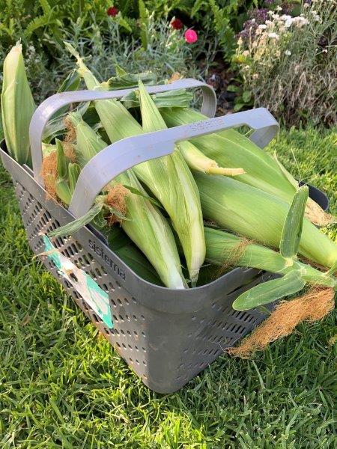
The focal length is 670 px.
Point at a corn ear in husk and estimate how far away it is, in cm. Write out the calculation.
Location: (135, 212)
Edge pixels: (71, 113), (183, 286)
Size in pixels = √((183 - 71)² + (286 - 113)²) = 206 px
True size ≈ 24.2 cm
Distance = focal length × true size / size in pixels = 670 × 24.2 / 206 = 78.7 cm
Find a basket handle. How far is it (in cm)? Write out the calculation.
Location: (159, 148)
Edge pixels: (76, 182), (268, 111)
Size in pixels = √((268 - 76)² + (182 - 111)²) = 205 px
True size ≈ 22.2 cm
Distance = focal length × true size / size in pixels = 670 × 22.2 / 205 = 72.6 cm
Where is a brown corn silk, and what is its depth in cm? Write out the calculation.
Location: (50, 173)
Edge pixels: (50, 153), (54, 199)
Size in pixels = √((54 - 50)² + (199 - 153)²) = 46 px
True size ≈ 5.8 cm
Distance = focal length × true size / size in pixels = 670 × 5.8 / 46 = 84.5 cm
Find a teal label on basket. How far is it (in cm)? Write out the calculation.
Location: (81, 283)
Edge pixels: (43, 235), (113, 325)
Size in pixels = √((113 - 43)² + (325 - 235)²) = 114 px
True size ≈ 15.5 cm
Distance = focal length × true size / size in pixels = 670 × 15.5 / 114 = 91.1 cm
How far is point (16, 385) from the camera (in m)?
0.914
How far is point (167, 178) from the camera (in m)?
0.774
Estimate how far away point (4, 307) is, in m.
1.026
